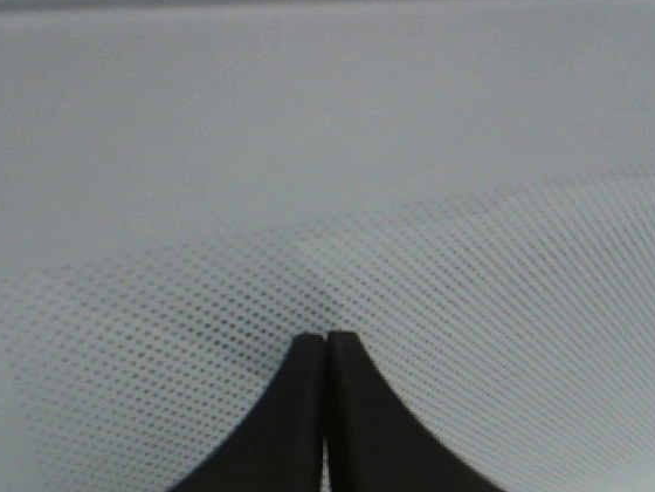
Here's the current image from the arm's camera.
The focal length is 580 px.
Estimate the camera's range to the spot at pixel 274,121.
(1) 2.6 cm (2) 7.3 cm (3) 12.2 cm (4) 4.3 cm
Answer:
3
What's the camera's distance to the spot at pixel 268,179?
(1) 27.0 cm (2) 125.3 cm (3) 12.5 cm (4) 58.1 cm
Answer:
3
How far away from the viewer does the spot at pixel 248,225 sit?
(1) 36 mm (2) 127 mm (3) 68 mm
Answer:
2
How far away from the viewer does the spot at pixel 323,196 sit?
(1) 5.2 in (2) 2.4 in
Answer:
1
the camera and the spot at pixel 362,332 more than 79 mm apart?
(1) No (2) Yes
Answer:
2
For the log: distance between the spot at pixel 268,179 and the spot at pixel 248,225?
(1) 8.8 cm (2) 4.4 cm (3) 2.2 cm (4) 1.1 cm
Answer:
4
